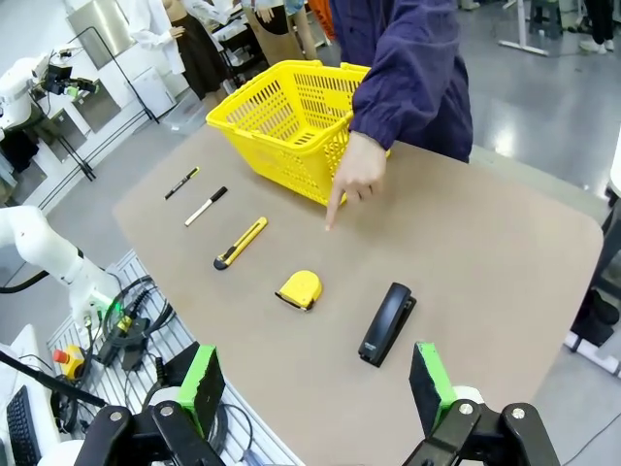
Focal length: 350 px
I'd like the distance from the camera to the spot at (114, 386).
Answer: 30.7 inches
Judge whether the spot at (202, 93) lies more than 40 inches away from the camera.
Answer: yes
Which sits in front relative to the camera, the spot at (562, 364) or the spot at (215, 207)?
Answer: the spot at (215, 207)
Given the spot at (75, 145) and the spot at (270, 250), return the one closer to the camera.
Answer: the spot at (270, 250)
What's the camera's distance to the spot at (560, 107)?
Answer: 76.4 inches
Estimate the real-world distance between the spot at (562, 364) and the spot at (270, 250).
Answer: 48.4 inches
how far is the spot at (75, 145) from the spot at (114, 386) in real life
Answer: 164.0 inches
